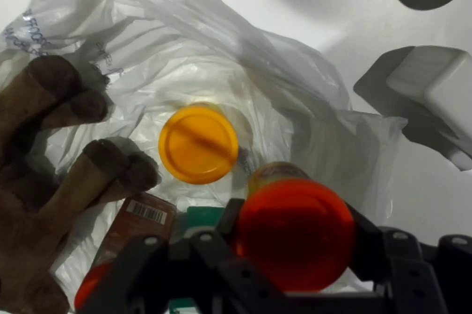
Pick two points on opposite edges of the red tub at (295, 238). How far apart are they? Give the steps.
Physical size ≈ 5.1 cm
Edges: (248, 192), (343, 271)
Size in pixels = √((343 - 248)² + (271 - 192)²) = 124 px
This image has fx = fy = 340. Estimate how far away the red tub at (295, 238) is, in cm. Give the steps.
Distance = focal length × physical size / size in pixels = 340 × 5.1 / 124 = 14.0 cm
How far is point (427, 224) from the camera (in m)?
0.31
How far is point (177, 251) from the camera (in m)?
0.12
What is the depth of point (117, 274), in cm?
10.1
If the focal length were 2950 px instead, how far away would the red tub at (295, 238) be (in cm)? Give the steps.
Distance = focal length × physical size / size in pixels = 2950 × 5.1 / 124 = 121.3 cm
